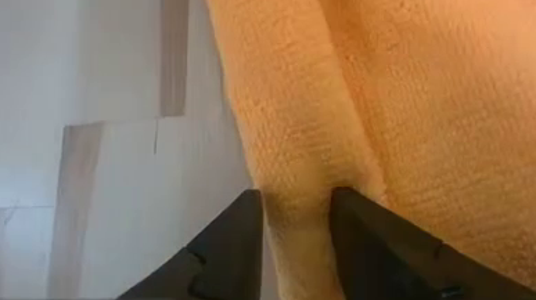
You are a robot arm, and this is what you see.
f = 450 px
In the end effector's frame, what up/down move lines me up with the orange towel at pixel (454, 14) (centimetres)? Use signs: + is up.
4.3

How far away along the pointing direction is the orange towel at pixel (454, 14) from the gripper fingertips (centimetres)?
1.4

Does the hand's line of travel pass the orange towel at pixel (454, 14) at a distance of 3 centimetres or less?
No

